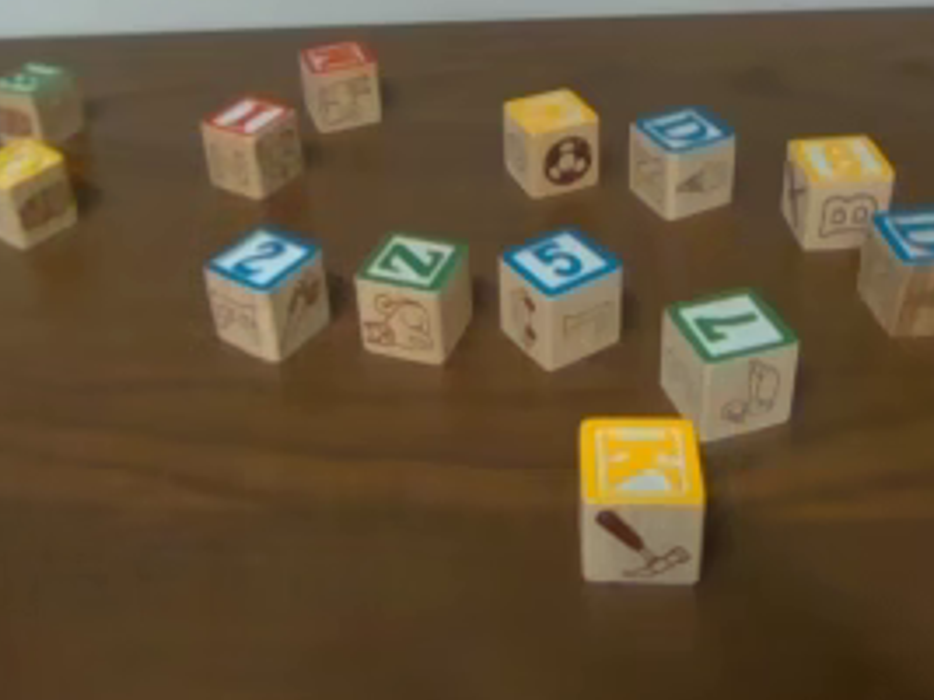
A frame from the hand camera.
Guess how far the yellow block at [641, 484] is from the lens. Around 28.1cm.
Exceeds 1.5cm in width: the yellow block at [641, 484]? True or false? True.
